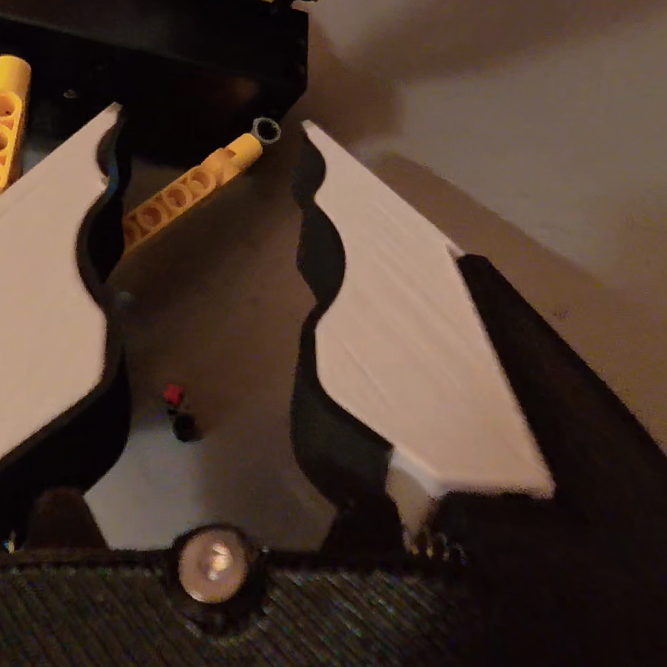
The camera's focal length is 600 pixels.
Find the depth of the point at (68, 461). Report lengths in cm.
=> 6.9 cm
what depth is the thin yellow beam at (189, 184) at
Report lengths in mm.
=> 141 mm
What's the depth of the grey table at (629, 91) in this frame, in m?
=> 0.227 m
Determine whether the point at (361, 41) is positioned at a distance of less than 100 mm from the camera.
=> No
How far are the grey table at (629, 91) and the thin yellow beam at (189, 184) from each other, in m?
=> 0.175 m
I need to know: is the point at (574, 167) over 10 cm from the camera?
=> Yes
